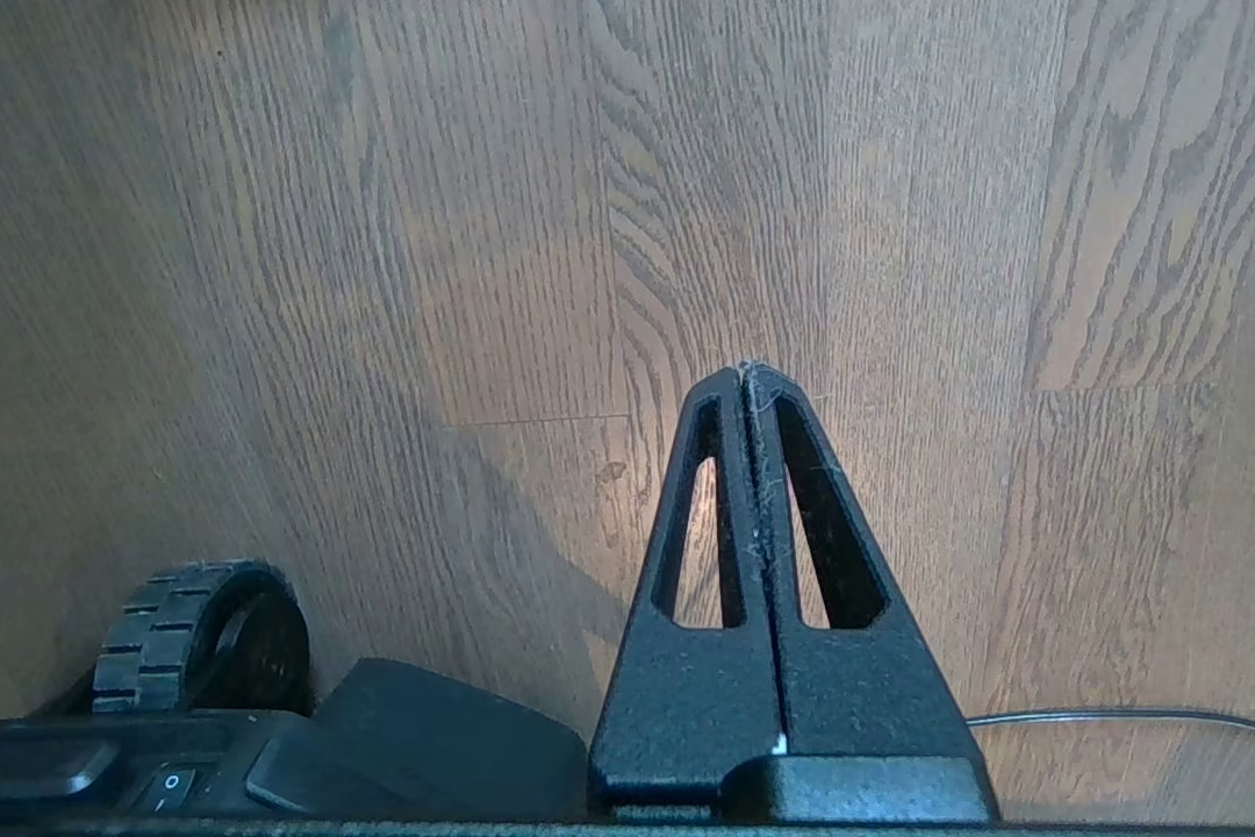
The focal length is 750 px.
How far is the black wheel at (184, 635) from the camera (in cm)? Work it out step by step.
Actual size ≈ 12.0 cm
Edge pixels: (109, 635), (307, 636)
Size in the image = √((307 - 109)² + (636 - 635)²) = 198 px
Distance from the camera = focal length · actual size / size in the image = 750 · 12.0 / 198 = 45.5 cm
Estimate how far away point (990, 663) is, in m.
0.548
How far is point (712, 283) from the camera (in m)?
0.442
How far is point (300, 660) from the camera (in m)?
0.529
